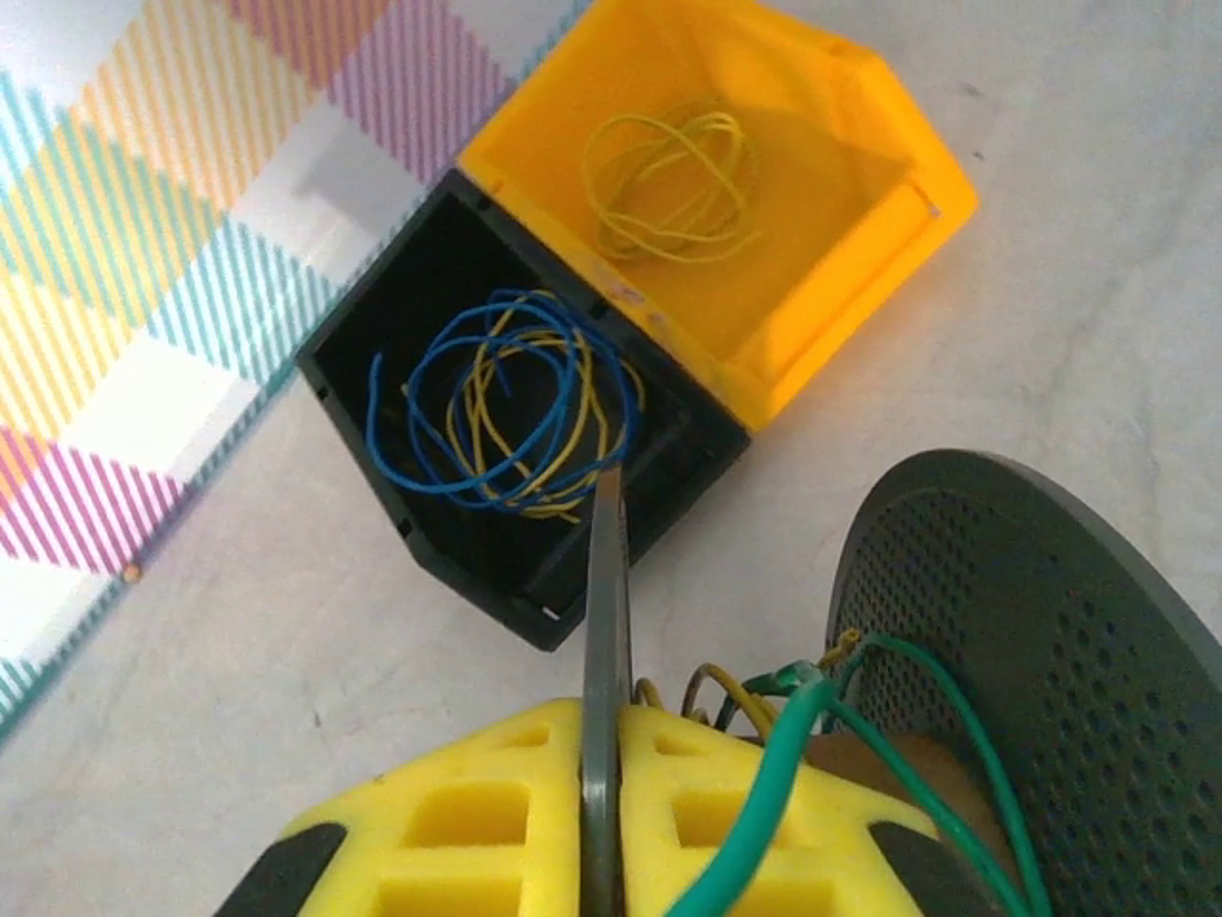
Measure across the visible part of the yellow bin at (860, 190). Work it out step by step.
Real span ~ 12.2 cm
Edge pixels: (609, 300), (843, 40)
Span in the image = sqrt((843 - 609)**2 + (300 - 40)**2) = 350 px
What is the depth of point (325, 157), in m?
0.444
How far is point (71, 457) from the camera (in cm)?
46.1
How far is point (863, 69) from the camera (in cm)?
25.5
